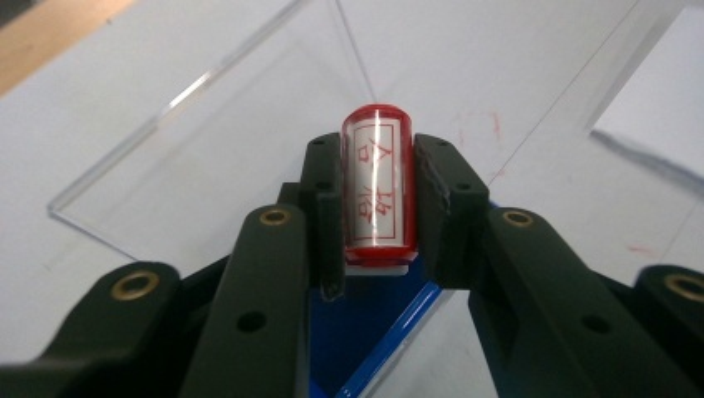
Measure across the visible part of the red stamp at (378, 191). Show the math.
Physical span ≈ 5.0 cm
Edge pixels: (375, 105), (381, 270)
Span in the image = sqrt((381 - 375)^2 + (270 - 105)^2) = 165 px
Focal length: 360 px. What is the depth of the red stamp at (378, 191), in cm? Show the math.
Distance from the camera = focal length * physical span / span in the image = 360 * 5.0 / 165 = 10.9 cm
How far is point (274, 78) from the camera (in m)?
0.246
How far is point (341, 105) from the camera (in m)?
0.235
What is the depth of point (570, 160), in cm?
21.1
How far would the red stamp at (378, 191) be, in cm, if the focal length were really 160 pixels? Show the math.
Distance from the camera = focal length * physical span / span in the image = 160 * 5.0 / 165 = 4.8 cm
